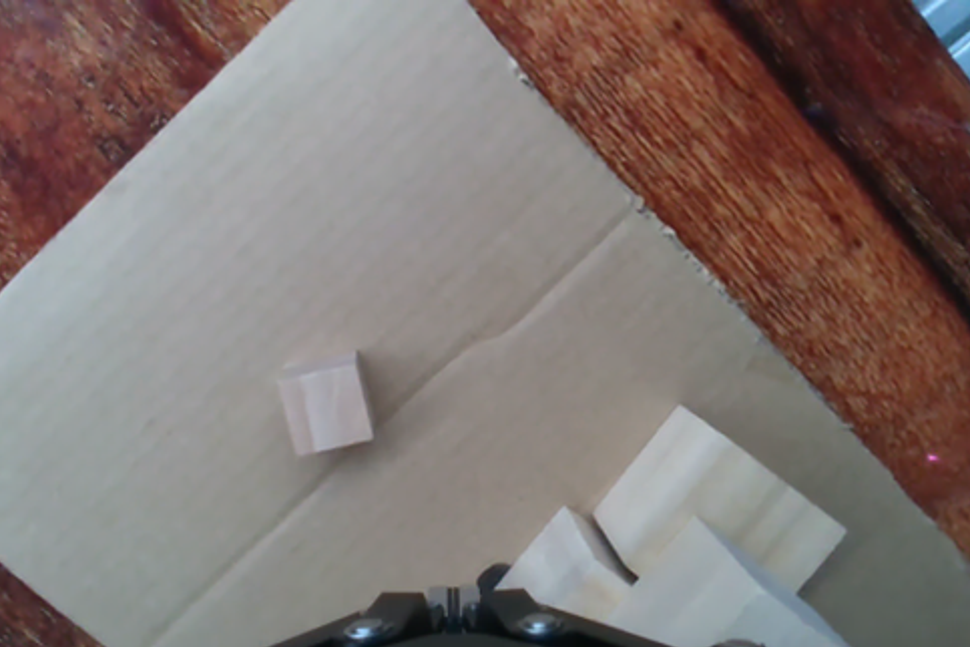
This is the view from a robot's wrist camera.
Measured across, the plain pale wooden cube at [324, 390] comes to 3 centimeters.
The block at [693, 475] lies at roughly 34 centimeters from the camera.
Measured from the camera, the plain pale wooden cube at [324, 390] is 34 centimeters away.
